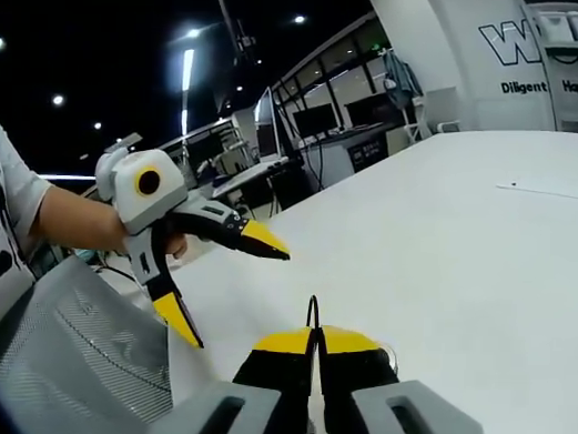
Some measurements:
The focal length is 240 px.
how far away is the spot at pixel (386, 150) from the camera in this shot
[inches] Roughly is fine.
It's about 83 inches away.
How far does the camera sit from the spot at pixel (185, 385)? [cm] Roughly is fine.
Estimated at 19 centimeters.
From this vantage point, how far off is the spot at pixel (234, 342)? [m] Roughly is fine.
Somewhere near 0.24 meters.
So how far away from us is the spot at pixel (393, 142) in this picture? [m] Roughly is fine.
Roughly 2.09 meters.
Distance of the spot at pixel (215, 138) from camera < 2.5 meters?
No
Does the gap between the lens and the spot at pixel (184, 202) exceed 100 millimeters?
Yes
